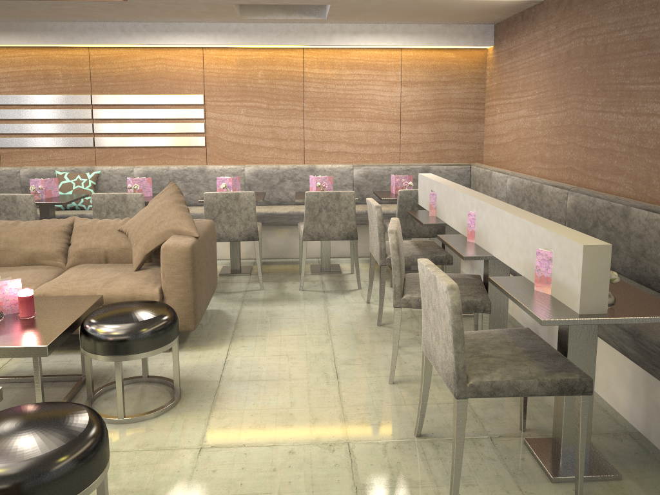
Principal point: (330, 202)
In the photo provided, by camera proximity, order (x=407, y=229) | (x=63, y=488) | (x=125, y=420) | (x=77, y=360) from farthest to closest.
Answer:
(x=407, y=229)
(x=77, y=360)
(x=125, y=420)
(x=63, y=488)

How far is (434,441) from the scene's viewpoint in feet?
7.53

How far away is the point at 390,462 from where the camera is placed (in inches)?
84.9

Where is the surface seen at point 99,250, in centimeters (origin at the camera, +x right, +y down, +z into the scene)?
(-141, 29, 350)

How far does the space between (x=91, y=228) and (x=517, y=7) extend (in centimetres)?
362

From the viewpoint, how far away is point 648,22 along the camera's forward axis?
306 cm

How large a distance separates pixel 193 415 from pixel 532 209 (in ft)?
9.21

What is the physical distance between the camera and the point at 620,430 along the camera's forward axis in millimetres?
2374

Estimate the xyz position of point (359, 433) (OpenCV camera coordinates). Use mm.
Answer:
(121, 955, 2358)

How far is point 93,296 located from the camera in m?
2.86

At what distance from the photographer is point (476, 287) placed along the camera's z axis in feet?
9.33

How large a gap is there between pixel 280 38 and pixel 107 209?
7.45ft

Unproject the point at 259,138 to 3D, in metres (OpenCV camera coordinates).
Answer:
(-0.70, -0.63, 5.64)

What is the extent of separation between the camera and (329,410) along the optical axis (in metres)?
2.54

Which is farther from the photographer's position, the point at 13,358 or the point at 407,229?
the point at 407,229

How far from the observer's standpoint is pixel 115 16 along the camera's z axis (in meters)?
4.94

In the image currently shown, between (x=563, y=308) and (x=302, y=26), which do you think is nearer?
(x=563, y=308)

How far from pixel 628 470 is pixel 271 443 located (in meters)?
1.35

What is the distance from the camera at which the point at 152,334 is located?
2440mm

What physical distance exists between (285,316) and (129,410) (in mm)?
1374

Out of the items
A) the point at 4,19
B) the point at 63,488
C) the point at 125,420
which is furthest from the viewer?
the point at 4,19

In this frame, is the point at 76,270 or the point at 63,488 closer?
the point at 63,488

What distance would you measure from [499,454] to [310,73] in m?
4.14
